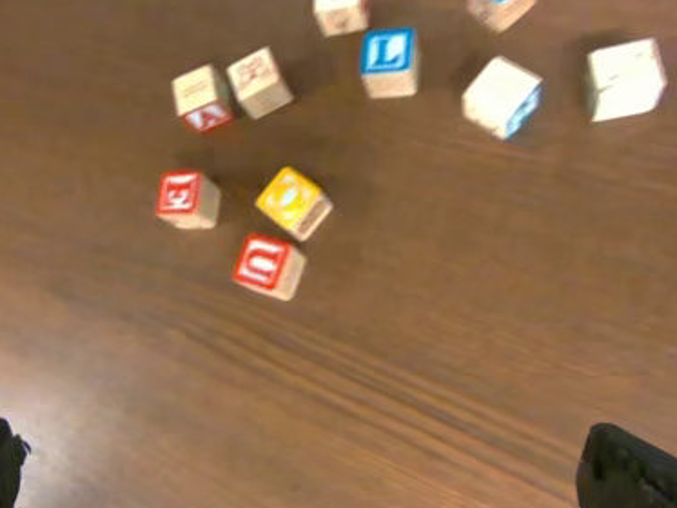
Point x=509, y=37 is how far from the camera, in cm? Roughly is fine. roughly 38 centimetres
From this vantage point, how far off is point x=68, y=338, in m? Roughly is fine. roughly 0.41 metres
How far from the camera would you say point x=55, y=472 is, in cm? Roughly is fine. roughly 38 centimetres
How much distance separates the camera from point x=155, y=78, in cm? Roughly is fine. roughly 45 centimetres
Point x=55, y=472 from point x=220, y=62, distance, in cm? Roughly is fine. roughly 31 centimetres
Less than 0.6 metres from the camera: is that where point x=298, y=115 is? yes
